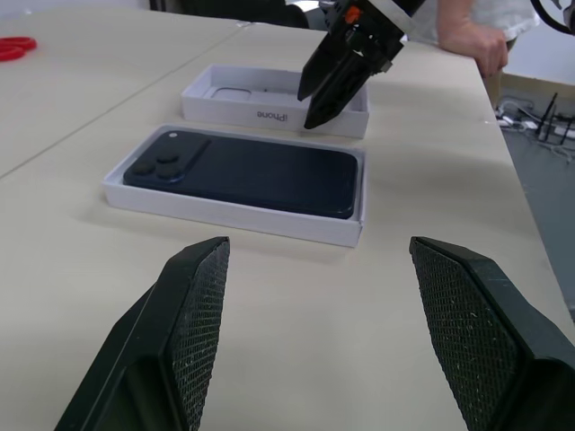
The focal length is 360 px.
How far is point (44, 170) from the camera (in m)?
0.28
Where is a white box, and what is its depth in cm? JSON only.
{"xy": [235, 212], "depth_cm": 22.4}
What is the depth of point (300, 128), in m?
0.34
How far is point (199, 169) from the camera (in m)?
0.25
